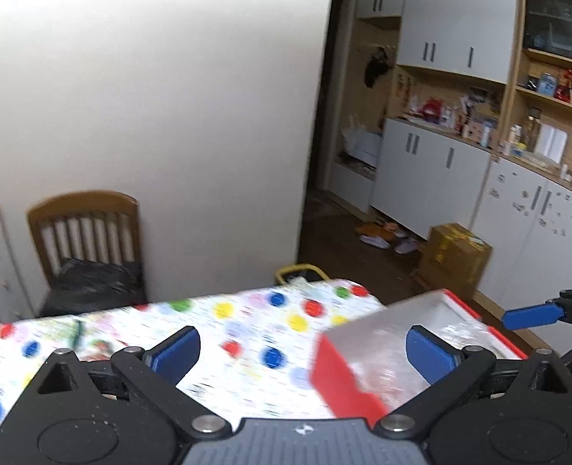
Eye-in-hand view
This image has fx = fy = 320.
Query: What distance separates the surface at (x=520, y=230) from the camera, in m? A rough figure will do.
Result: I'd say 1.57 meters.
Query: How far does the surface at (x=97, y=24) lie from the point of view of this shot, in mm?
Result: I'd estimate 758 millimeters.
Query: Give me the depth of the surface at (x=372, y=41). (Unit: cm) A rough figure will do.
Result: 273 centimeters.
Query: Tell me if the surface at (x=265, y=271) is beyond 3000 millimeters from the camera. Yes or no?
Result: No
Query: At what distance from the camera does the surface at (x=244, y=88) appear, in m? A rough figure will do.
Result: I'd estimate 1.12 meters.
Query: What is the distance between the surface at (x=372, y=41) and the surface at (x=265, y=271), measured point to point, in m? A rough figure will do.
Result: Looks like 2.58 meters.
